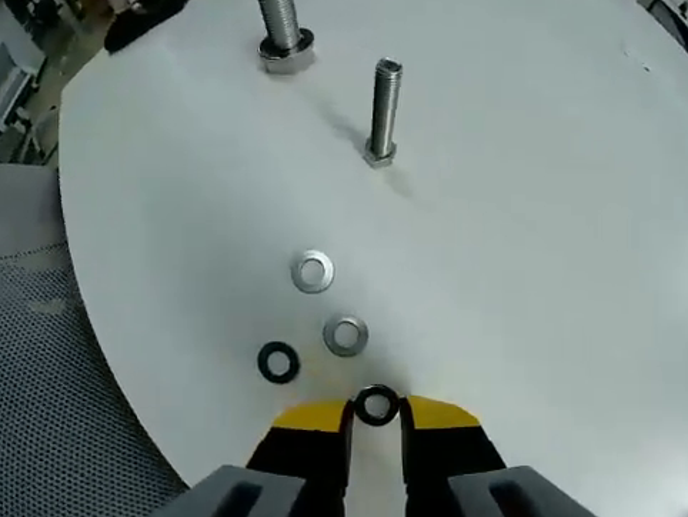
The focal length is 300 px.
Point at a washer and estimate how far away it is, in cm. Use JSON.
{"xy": [337, 320], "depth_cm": 13.3}
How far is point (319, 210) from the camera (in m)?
0.143
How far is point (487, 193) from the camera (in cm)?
14.5
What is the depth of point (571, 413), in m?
0.120
